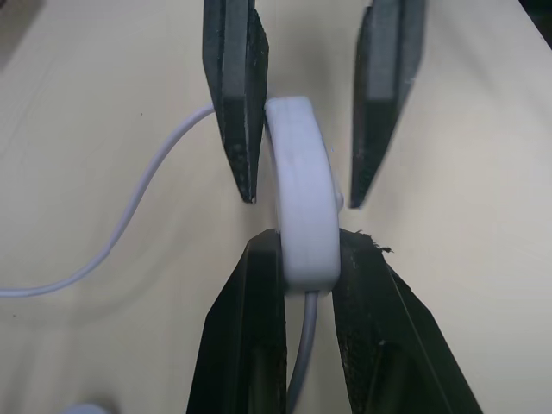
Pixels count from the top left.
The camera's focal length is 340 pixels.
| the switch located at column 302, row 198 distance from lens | 7.7 cm |
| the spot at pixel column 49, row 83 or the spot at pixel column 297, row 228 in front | the spot at pixel column 297, row 228 |
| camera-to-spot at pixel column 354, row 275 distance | 6.9 cm |
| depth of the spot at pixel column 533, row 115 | 17.2 cm |
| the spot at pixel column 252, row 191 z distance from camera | 9.7 cm |
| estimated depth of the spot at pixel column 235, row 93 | 8.4 cm |
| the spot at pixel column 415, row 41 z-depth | 8.5 cm |
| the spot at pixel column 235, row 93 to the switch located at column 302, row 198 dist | 3.2 cm |
